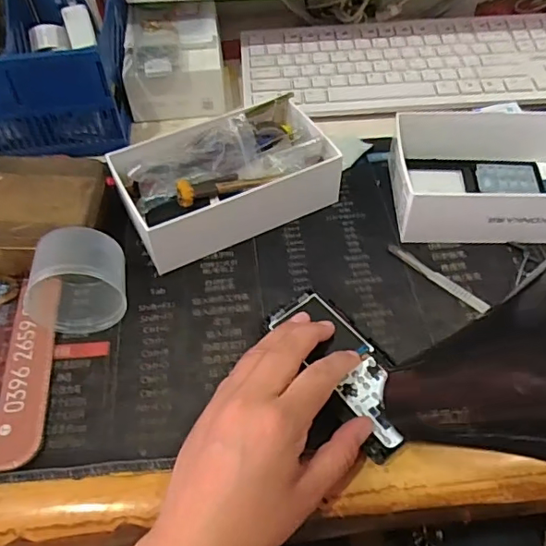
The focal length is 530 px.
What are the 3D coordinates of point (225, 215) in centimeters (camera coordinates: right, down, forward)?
(-3.8, -4.7, 43.2)

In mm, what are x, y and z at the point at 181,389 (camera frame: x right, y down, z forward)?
(-62, 79, 359)

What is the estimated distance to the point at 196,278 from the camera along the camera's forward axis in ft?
1.37

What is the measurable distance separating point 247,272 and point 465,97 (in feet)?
0.96

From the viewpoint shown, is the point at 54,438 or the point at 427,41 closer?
the point at 54,438

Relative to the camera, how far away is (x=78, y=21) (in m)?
0.50

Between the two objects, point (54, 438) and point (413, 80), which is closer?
point (54, 438)

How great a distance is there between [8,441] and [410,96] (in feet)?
1.51

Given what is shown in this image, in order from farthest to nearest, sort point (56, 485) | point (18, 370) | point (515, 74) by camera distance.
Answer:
point (515, 74)
point (18, 370)
point (56, 485)

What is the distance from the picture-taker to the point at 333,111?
0.53 meters

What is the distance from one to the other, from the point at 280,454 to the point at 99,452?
0.13 metres

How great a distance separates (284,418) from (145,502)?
4.34 inches

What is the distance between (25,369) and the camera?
1.195 ft

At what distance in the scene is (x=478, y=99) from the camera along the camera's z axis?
0.53m

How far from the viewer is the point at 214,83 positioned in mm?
530

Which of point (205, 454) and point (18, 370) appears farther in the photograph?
point (18, 370)

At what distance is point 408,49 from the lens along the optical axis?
0.57 m

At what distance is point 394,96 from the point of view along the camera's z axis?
0.53m

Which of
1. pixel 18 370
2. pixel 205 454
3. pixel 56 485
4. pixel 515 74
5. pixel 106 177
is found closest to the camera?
pixel 205 454

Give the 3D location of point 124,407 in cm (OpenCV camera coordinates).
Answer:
(-10.0, 9.1, 35.5)

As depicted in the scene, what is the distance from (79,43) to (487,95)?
1.297 ft

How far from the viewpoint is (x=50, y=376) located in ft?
1.19

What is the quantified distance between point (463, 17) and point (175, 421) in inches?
21.08
